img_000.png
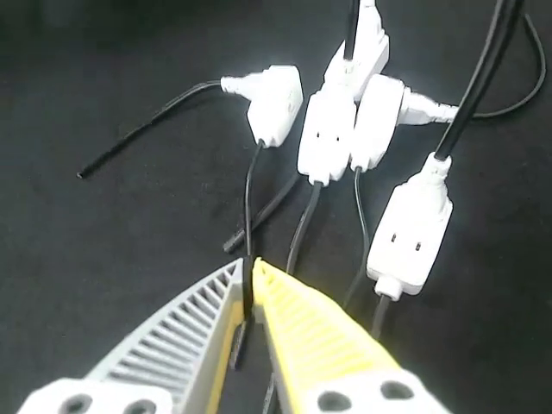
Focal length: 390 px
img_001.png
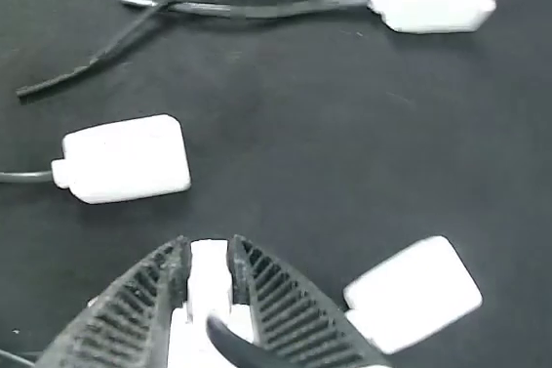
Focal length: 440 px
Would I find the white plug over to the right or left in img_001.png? left
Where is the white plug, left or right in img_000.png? right
